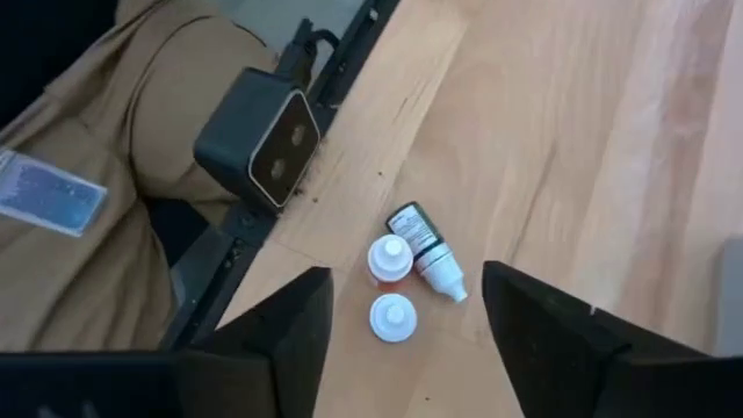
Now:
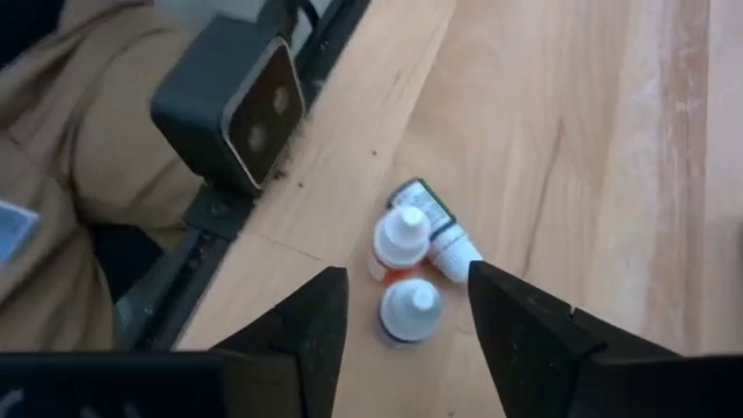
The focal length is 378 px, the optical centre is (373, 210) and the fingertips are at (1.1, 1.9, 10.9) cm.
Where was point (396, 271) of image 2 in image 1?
[385, 283]
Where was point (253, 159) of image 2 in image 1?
[274, 187]
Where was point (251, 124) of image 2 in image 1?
[273, 157]
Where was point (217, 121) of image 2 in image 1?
[245, 165]
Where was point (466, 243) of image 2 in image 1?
[450, 260]
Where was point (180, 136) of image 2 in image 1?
[217, 171]
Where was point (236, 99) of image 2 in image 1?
[259, 144]
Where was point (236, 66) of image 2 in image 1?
[260, 116]
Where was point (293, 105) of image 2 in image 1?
[309, 135]
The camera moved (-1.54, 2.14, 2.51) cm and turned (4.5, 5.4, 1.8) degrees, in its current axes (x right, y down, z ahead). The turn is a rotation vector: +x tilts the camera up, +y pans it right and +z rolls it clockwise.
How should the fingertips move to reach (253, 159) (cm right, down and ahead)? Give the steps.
Match in image 1: (274, 187)
Lens distortion: small
Corrected for the turn = (274, 187) rotated by (-4.5, -5.4, -1.8) degrees = (235, 220)
Disparity in y = 220 - 159 = 61 px
Pixels from centre = 220 - 210 = 10 px
Depth = (focal length · move down - pixels from centre · move ahead) / disparity = (378 · 2.14 - 10 · 2.51) / 61 = (808.92 - 25.1) / 61 = 783.82 / 61 = 12.8 cm
Right of the camera = (x - centre x) · depth / focal length = (253 - 373) · 12.8 / 378 = -4.1 cm
Down from the camera = (y - centre y) · depth / focal length = (159 - 210) · 12.8 / 378 = -1.7 cm
Offset = (right, down, depth) - fingertips = (-4.1, -1.7, 12.8) - (1.1, 1.9, 10.9) = (-5.2, -3.6, 1.9) cm
Between the fingers? no
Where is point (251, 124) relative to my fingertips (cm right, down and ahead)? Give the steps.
Match in image 1: (273, 157)
Lens distortion: small
Corrected for the turn = (273, 157) rotated by (-4.5, -5.4, -1.8) degrees = (234, 190)
Disparity in y = 190 - 124 = 66 px
Pixels from centre = 190 - 210 = -20 px
Depth = (focal length · move down - pixels from centre · move ahead) / disparity = (378 · 2.14 - (-20) · 2.51) / 66 = (808.92 - (-50.2)) / 66 = 859.12 / 66 = 13.0 cm
Right of the camera = (x - centre x) · depth / focal length = (251 - 373) · 13.0 / 378 = -4.2 cm
Down from the camera = (y - centre y) · depth / focal length = (124 - 210) · 13.0 / 378 = -3.0 cm
Offset = (right, down, depth) - fingertips = (-4.2, -3.0, 13.0) - (1.1, 1.9, 10.9) = (-5.3, -4.9, 2.1) cm
Between the fingers? no
